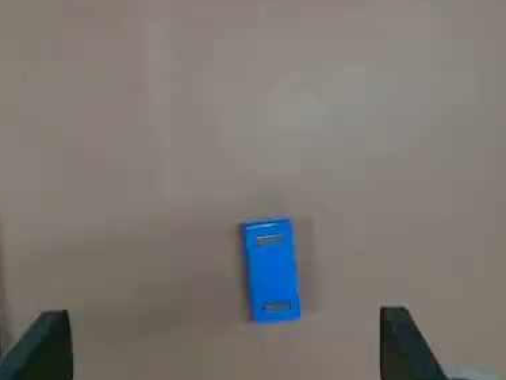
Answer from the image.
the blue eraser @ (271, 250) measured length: 11.0 centimetres
